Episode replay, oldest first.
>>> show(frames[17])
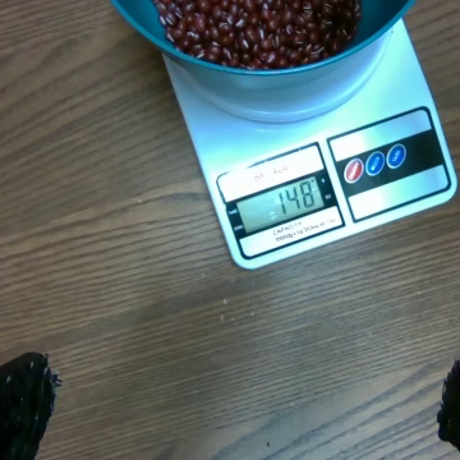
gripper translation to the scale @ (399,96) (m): right by 0.090; up by 0.034; forward by 0.201
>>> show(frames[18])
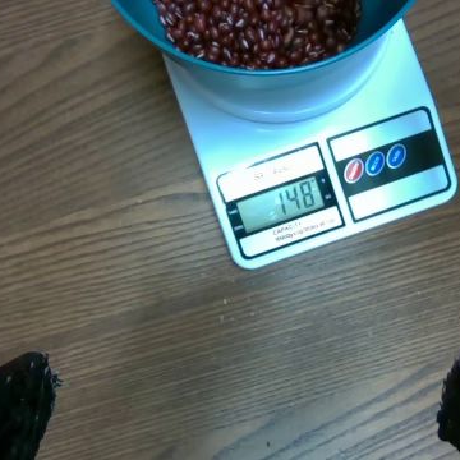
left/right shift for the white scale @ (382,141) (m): right by 0.080
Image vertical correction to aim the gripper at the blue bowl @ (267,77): up
